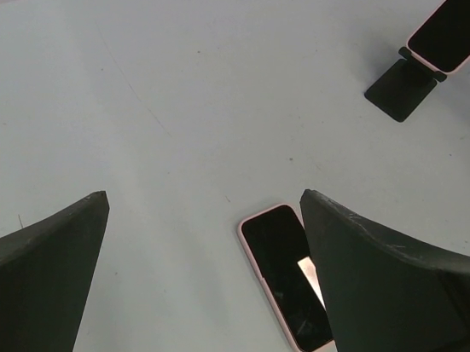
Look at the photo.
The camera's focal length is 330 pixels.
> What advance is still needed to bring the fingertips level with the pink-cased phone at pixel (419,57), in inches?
Something like 11.8 inches.
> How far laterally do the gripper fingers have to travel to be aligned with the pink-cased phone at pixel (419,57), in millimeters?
Maybe 289 millimeters right.
